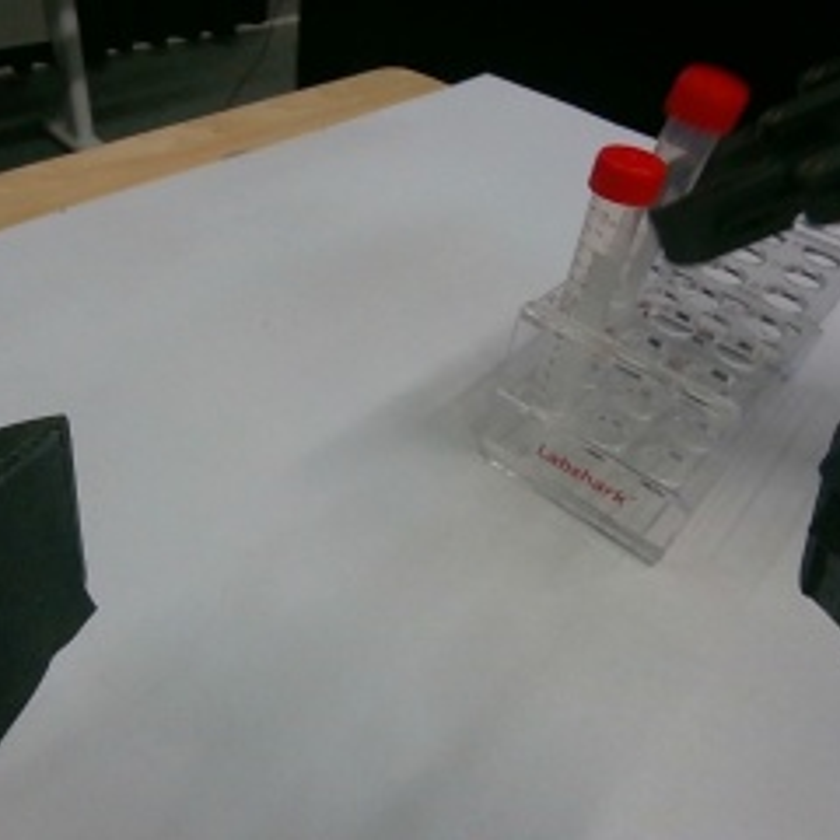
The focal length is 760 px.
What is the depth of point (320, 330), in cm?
35.7
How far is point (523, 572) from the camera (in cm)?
26.8
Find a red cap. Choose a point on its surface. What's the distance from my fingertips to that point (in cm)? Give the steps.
Where the fingertips would meet: pixel (435, 471), depth ≈ 11.4 cm
Red cap: pixel (708, 92), depth ≈ 22.4 cm
Forward = object depth − fingertip depth = 22.4 − 11.4 = 11.0 cm
Right of the fingertips ≈ 9.0 cm
Down from the fingertips ≈ -10.5 cm
Distance = √(forward² + right² + down²) = √(11.0² + 9.0² + (-10.5)²) = 17.7 cm
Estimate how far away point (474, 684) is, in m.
0.234
